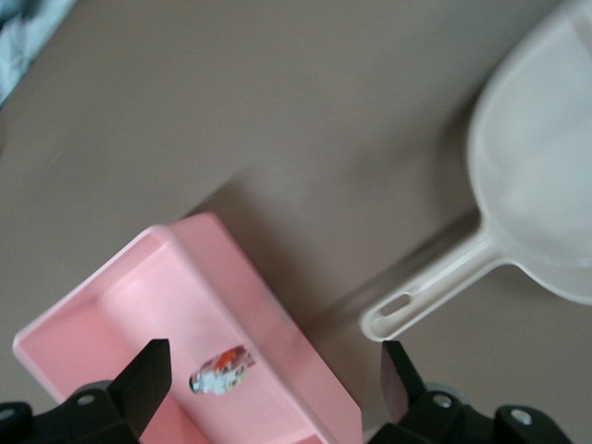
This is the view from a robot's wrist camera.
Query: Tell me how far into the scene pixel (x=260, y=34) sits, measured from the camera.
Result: Around 331 mm
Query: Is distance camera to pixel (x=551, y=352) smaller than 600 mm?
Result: Yes
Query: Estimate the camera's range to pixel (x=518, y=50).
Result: Around 293 mm
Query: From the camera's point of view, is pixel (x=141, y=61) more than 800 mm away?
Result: No
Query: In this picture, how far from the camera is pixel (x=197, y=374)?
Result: Around 434 mm
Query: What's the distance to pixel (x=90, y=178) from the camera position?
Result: Around 412 mm
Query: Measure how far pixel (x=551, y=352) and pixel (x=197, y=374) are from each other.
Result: Around 388 mm
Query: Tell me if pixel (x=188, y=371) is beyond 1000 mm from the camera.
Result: No
